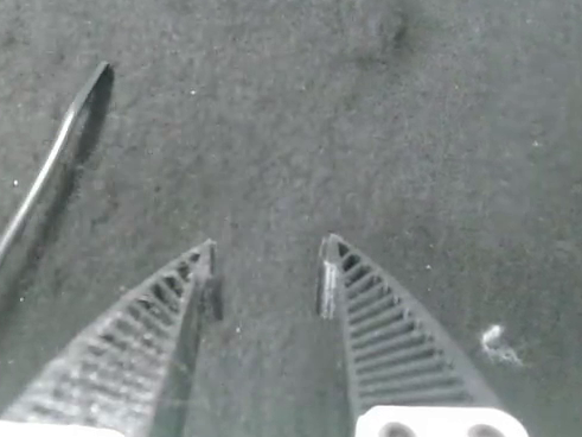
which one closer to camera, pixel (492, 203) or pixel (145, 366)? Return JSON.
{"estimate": "pixel (145, 366)"}
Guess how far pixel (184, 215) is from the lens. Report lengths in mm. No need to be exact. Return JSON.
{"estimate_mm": 169}
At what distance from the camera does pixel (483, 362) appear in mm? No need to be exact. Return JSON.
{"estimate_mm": 158}
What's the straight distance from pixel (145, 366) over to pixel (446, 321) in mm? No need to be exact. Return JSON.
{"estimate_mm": 99}
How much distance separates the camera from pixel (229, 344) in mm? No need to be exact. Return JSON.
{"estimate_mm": 160}
